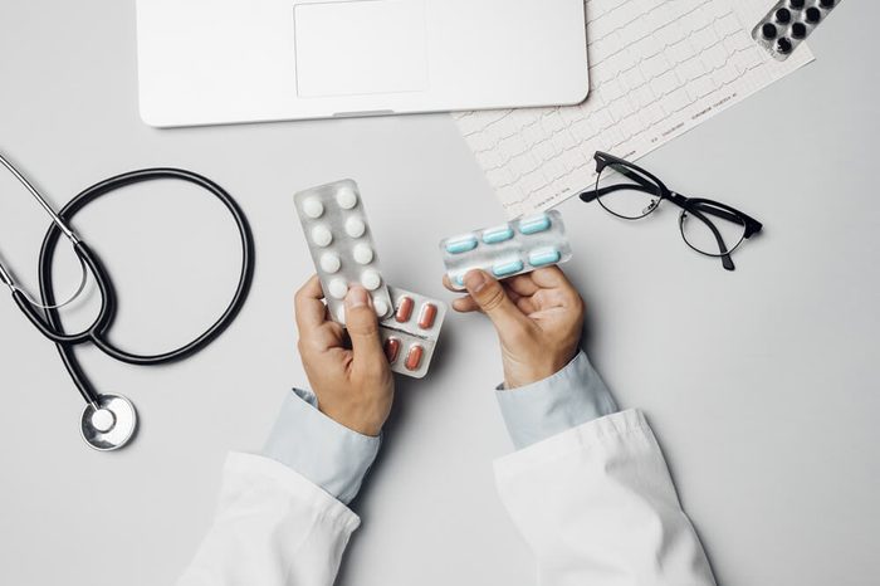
The blister pack seen at (341, 244) is at a depth of 74.0 cm.
For the blister pack seen at (341, 244), the width is 4.2 cm.
In the real scene, the blister pack seen at (341, 244) and the blister pack of red and white capsules seen at (411, 332) are separated by 7.7 cm, point to point.
The width of the blister pack of blue capsules seen at (507, 248) is 3.6 cm.
Edge to edge, the blister pack of red and white capsules seen at (411, 332) spans 4.1 cm.
